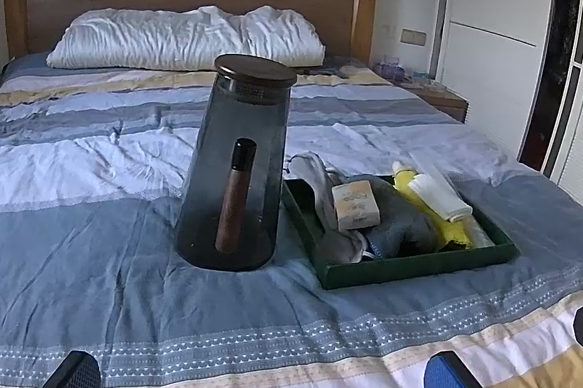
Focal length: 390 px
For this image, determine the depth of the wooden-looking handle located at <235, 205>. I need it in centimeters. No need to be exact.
37 centimeters
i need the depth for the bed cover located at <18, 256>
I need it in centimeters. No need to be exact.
44 centimeters
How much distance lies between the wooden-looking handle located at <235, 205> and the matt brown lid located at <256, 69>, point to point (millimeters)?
141 millimeters
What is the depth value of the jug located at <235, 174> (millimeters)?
356 millimeters
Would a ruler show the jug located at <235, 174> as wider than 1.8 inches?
yes
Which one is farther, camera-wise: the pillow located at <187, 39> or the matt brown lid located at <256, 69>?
the pillow
